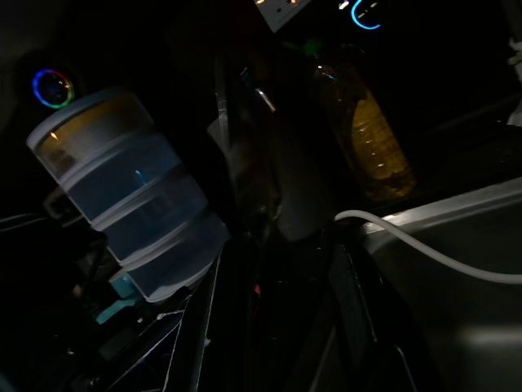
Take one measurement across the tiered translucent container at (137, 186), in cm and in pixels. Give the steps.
Actual size ≈ 20.1 cm
Edges: (91, 223), (177, 156)
Size in pixels = √((177 − 91)² + (223 − 156)²) = 109 px
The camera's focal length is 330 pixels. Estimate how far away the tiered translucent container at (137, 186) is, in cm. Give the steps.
Depth = focal length × actual size ÷ size in pixels = 330 × 20.1 ÷ 109 = 60.9 cm
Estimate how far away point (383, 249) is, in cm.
43.0
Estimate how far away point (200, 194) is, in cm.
67.1
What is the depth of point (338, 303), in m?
0.08
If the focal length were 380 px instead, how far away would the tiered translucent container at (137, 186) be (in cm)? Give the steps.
Depth = focal length × actual size ÷ size in pixels = 380 × 20.1 ÷ 109 = 70.1 cm
